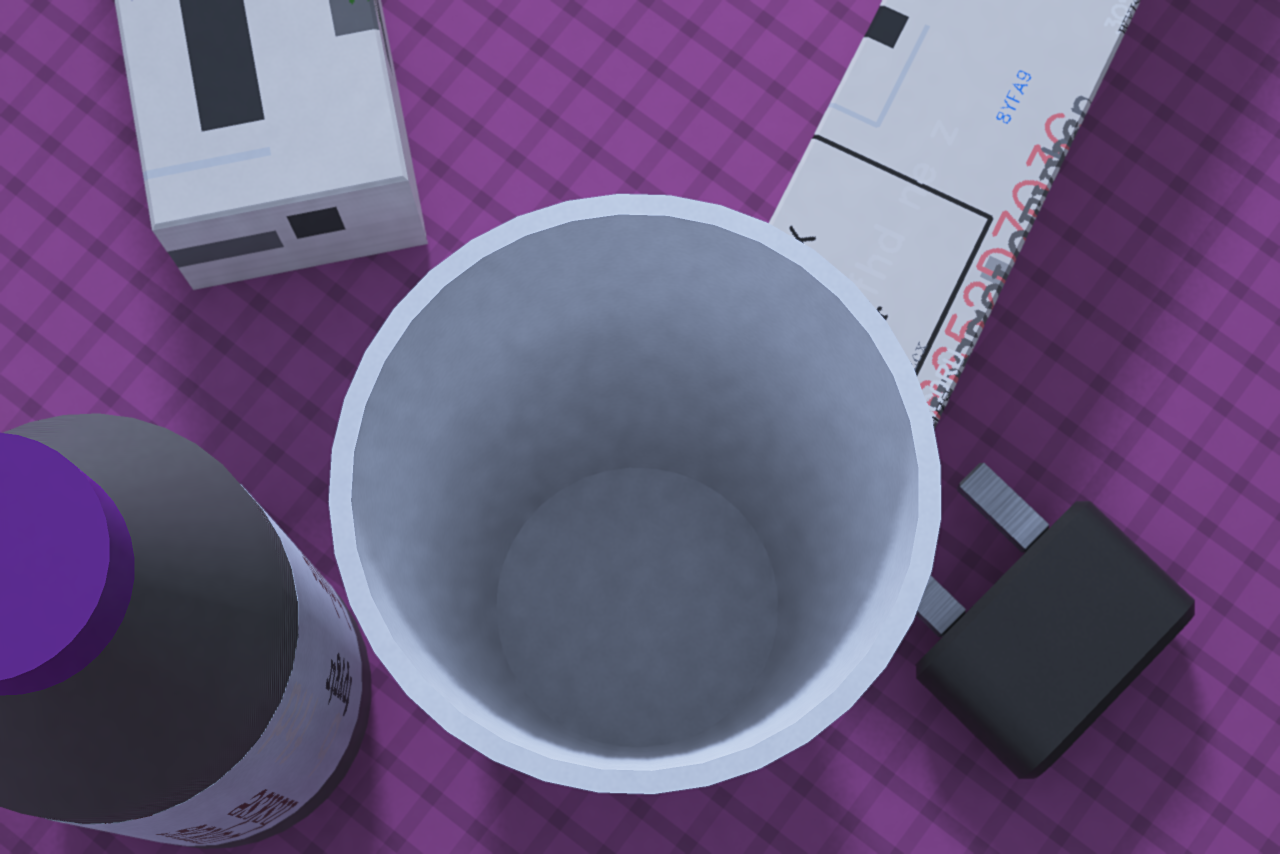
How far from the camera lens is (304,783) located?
36.6cm

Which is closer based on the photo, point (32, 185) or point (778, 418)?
point (778, 418)

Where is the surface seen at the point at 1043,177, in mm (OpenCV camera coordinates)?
(71, -44, 387)

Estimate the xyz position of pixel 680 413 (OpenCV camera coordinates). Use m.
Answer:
(0.007, -0.002, 0.375)

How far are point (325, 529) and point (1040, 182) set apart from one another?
0.477 ft

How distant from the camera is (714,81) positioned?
1.404 feet

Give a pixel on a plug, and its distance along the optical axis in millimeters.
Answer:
[1047,629], 384 millimeters

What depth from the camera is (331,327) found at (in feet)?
1.367

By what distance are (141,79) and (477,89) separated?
0.069 m

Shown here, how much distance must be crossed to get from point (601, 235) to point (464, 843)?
13.6 centimetres

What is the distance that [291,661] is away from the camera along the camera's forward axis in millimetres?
312

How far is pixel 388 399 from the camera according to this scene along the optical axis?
0.305m

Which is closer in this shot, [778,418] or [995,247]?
[778,418]

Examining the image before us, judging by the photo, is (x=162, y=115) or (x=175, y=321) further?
(x=175, y=321)

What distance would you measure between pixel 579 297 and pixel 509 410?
34 mm

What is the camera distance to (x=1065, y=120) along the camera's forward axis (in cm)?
38.9

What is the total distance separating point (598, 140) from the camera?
1.395ft

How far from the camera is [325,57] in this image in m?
0.389
